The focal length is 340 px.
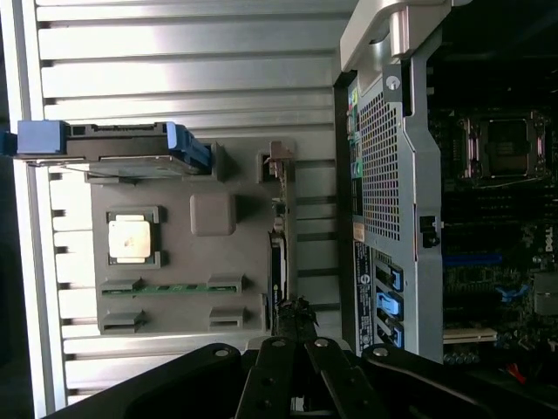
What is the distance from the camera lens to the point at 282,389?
3.21 inches

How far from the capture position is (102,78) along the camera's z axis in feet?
1.20

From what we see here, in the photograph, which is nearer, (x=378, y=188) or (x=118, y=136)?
(x=118, y=136)

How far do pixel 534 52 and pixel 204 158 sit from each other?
0.35 metres

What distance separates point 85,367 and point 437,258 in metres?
0.38

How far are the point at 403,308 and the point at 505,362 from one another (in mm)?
214

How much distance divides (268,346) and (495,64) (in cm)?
39.2

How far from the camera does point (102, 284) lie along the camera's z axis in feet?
1.14

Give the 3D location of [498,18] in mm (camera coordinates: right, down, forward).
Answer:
(174, -154, 269)

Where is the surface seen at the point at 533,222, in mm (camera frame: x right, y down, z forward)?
(273, 9, 364)

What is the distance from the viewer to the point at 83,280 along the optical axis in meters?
0.37

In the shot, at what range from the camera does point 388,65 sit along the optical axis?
22.1 centimetres

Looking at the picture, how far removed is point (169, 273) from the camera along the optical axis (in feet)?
1.21

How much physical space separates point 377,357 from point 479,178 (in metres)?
0.33

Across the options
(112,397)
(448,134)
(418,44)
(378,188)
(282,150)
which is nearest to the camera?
(112,397)

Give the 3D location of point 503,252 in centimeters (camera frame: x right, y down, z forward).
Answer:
(24.3, 4.2, 36.7)

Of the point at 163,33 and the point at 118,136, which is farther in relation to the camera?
the point at 163,33

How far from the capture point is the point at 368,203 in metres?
0.30

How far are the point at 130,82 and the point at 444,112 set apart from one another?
13.18 inches

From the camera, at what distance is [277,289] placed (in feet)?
0.98

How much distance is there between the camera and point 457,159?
0.36 metres

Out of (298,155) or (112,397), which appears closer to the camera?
(112,397)

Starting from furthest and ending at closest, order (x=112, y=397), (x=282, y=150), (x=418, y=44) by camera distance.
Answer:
1. (x=282, y=150)
2. (x=418, y=44)
3. (x=112, y=397)
